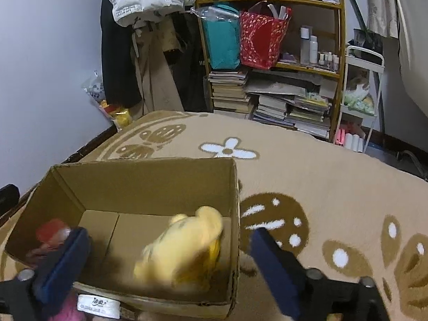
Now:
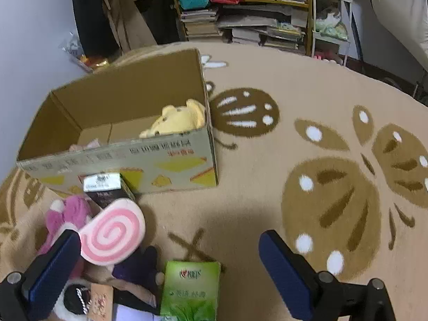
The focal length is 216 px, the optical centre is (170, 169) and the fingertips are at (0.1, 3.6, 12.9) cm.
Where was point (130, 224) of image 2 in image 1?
out of view
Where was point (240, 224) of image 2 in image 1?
out of view
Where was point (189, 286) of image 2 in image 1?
out of view
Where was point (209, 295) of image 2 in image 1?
out of view
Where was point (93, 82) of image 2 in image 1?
[102, 169]
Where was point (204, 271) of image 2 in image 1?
out of view
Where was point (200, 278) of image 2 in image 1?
out of view
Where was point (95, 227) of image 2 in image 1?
out of view
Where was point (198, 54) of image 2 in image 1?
[233, 167]
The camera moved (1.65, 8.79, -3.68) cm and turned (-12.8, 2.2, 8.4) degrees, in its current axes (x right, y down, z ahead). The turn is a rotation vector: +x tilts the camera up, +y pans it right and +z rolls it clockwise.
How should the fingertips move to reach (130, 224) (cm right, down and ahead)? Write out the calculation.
Same point in image 1: out of view, so can't triangulate
Estimated depth ~ 21.3 cm
Right of the camera ~ -4.1 cm
Down from the camera ~ 5.6 cm
From the fingertips = (right, down, depth) - fingertips = (-4.1, 5.6, 21.3) - (0.1, 3.6, 12.9) = (-4.2, 2.0, 8.4) cm
If I closed now, would that point be between the fingertips? no
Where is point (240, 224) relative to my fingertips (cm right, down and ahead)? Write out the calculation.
Same point in image 1: out of view, so can't triangulate
Estimated depth ~ 23.1 cm
Right of the camera ~ 8.0 cm
Down from the camera ~ 6.2 cm
From the fingertips = (right, down, depth) - fingertips = (8.0, 6.2, 23.1) - (0.1, 3.6, 12.9) = (7.9, 2.6, 10.2) cm
If I closed now, would that point be between the fingertips? no
